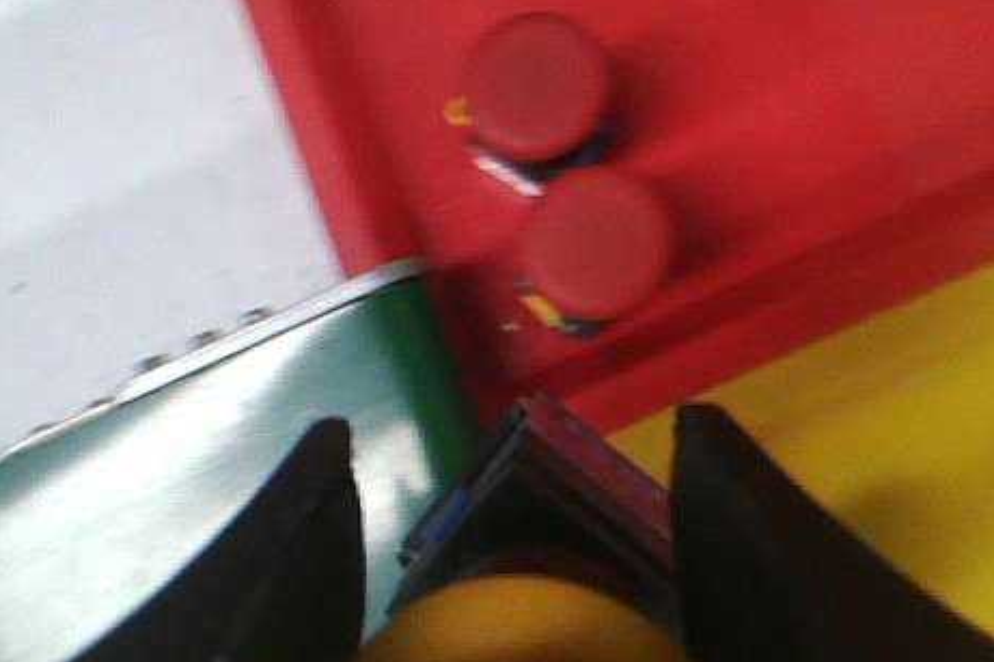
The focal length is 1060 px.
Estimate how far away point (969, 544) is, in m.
0.310
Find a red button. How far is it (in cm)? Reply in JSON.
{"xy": [596, 236], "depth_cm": 25.7}
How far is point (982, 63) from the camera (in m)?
0.332
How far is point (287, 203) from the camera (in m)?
0.344
